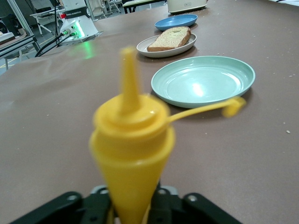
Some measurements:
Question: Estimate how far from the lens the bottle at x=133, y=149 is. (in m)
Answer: 0.089m

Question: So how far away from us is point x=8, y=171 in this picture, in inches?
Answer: 11.2in

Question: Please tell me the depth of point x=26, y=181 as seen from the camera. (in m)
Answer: 0.263m

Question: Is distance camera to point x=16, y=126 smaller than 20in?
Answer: yes

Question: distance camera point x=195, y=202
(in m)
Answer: 0.104m

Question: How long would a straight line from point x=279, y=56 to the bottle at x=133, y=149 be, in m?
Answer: 0.476m

